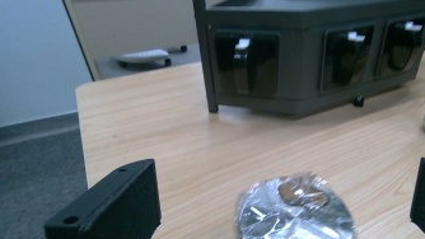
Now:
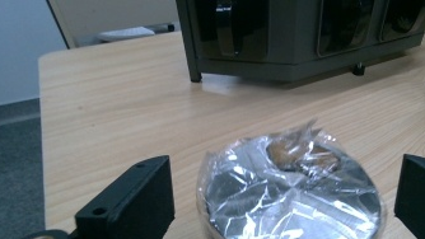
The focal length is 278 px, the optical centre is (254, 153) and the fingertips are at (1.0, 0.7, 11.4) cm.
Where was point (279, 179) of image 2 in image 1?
[287, 211]
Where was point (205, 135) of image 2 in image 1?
[222, 162]
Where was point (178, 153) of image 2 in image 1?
[200, 178]
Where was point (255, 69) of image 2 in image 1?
[266, 103]
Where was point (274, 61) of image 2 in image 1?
[283, 97]
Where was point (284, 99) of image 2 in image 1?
[291, 130]
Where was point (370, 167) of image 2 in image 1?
[366, 192]
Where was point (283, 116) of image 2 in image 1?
[290, 145]
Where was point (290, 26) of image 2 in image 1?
[296, 68]
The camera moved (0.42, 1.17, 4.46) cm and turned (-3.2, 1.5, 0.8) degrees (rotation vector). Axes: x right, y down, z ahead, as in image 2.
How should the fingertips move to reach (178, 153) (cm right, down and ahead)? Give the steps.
Match in image 1: (200, 178)
Lens distortion: small
Without the rotation = (200, 178) rotated by (3.2, -1.5, -0.8) degrees = (193, 163)
Disparity in x = 193 − 178 = 15 px
Pixels from centre = 193 − 254 = -61 px
Depth = (focal length × move right − pixels from centre × move ahead) / disparity = (278 × 0.42 − (-61) × 4.46) / 15 = (116.76 − (-272.06)) / 15 = 388.82 / 15 = 25.9 cm
Right of the camera = (x − centre x) × depth / focal length = (178 − 254) × 25.9 / 278 = -7.1 cm
Down from the camera = (y − centre y) × depth / focal length = (153 − 153) × 25.9 / 278 = 0.0 cm
From the fingertips = (right, down, depth) − fingertips = (-7.1, 0.0, 25.9) − (1.0, 0.7, 11.4) = (-8.1, -0.7, 14.5) cm
Between the fingers? no
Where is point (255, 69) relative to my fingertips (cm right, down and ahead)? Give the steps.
Match in image 1: (266, 103)
Lens distortion: small
Without the rotation = (266, 103) rotated by (3.2, -1.5, -0.8) degrees = (258, 87)
Disparity in y = 87 − 69 = 18 px
Pixels from centre = 87 − 153 = -66 px
Depth = (focal length × move down − pixels from centre × move ahead) / disparity = (278 × 1.17 − (-66) × 4.46) / 18 = (325.26 − (-294.36)) / 18 = 619.62 / 18 = 34.4 cm
Right of the camera = (x − centre x) × depth / focal length = (255 − 254) × 34.4 / 278 = 0.1 cm
Down from the camera = (y − centre y) × depth / focal length = (69 − 153) × 34.4 / 278 = -10.4 cm
From the fingertips = (right, down, depth) − fingertips = (0.1, -10.4, 34.4) − (1.0, 0.7, 11.4) = (-0.9, -11.1, 23.0) cm
Between the fingers? no
